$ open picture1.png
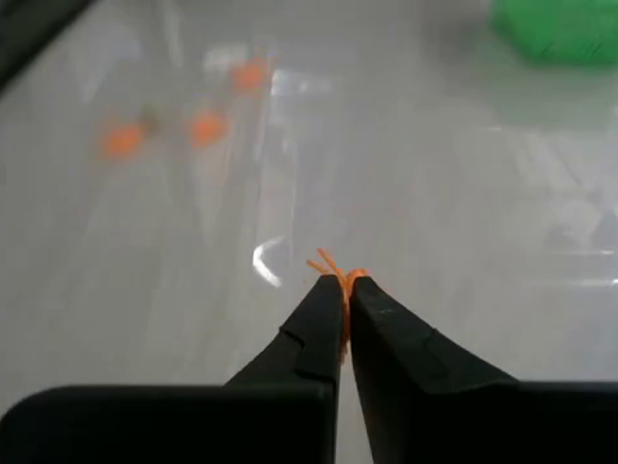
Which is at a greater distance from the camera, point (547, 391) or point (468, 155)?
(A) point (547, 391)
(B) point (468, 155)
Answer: B
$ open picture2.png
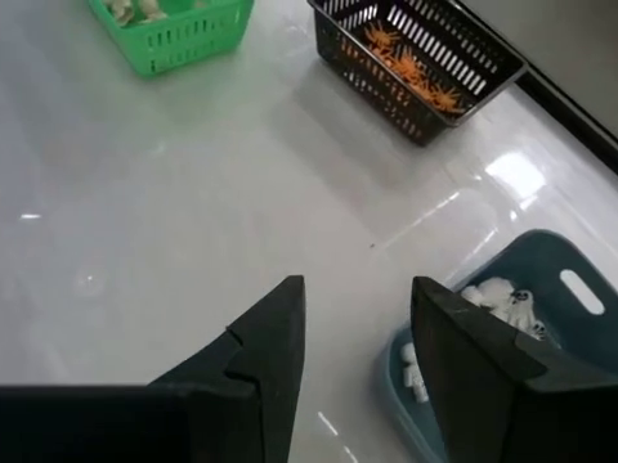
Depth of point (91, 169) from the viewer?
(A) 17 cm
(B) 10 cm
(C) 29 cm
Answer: C
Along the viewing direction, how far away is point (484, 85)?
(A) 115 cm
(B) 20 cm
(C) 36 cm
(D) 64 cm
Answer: C
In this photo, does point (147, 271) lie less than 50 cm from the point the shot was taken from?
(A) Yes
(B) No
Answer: A
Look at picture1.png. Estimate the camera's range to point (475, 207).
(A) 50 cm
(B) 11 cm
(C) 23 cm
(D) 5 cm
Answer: C
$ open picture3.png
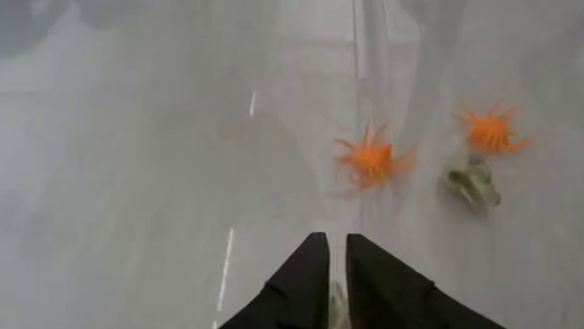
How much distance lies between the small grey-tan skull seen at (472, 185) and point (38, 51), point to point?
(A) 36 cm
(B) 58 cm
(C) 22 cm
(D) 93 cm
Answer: C
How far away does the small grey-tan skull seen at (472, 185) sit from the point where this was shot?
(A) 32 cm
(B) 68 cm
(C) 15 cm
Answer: C
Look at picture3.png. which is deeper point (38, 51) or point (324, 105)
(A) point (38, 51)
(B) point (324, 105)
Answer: A
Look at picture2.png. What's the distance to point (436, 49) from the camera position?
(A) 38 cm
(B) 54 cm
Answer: A
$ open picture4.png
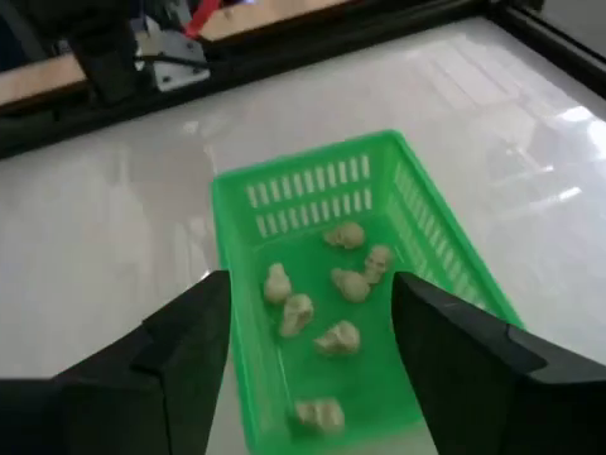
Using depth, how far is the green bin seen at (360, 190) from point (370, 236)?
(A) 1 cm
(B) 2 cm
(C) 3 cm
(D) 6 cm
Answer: C
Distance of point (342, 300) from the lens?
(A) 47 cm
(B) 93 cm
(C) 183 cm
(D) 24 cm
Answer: D
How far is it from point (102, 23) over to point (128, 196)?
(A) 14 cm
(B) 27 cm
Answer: A
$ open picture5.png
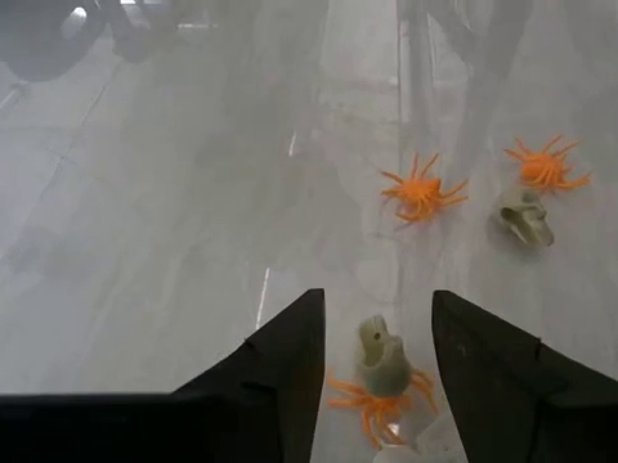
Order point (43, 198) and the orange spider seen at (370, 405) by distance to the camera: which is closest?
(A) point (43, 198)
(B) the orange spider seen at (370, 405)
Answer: B
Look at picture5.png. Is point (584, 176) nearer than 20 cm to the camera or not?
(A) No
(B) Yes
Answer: B
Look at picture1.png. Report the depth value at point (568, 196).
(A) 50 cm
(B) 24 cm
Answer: B
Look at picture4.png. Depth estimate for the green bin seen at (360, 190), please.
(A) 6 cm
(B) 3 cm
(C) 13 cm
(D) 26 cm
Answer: D
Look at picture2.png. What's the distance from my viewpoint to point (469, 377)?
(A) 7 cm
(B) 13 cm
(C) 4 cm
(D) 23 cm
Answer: A
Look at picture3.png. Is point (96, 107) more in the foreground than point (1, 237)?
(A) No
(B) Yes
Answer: A
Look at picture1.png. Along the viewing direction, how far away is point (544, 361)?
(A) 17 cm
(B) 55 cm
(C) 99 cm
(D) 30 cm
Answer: A
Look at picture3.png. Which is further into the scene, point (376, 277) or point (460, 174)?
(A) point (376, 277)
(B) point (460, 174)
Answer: B
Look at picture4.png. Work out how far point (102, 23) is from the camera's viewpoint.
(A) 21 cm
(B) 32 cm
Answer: B
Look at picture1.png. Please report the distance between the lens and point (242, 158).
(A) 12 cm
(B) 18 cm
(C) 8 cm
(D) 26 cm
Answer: D
